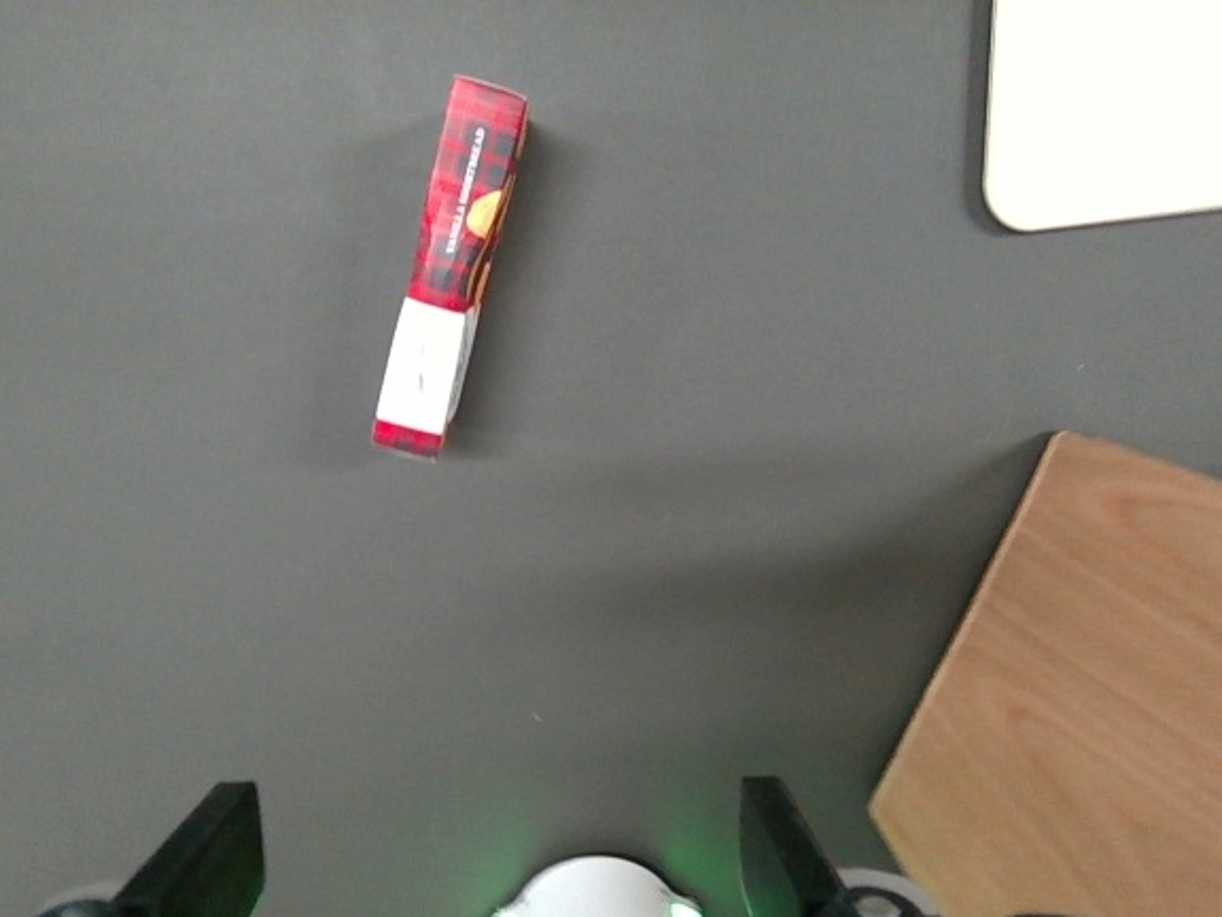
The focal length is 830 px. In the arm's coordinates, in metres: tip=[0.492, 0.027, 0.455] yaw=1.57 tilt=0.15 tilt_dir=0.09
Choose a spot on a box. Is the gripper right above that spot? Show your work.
Box: pixel (486, 115)
Going straight down, the gripper lands at: (525, 400)
Error right in the picture: about -0.017 m
Error up in the picture: about 0.174 m
Picture right, in the arm's axes = (cos(yaw), sin(yaw)) = (cos(1.57), sin(1.57)) = (0.001, 1.000)
Picture up, in the arm's axes = (-sin(yaw), cos(yaw)) = (-1.000, 0.001)
Move = error right * picture right + error up * picture up = -0.017 * (0.001, 1.000) + 0.174 * (-1.000, 0.001) = (-0.174, -0.017) m
Target = tip + move = (0.492, 0.027) + (-0.174, -0.017) = (0.318, 0.010) m
Length of the move = sqrt((-0.174)^2 + (-0.017)^2) = 0.175 m
Lined up (within 0.02 m)? 0.175 >= 0.02, so no
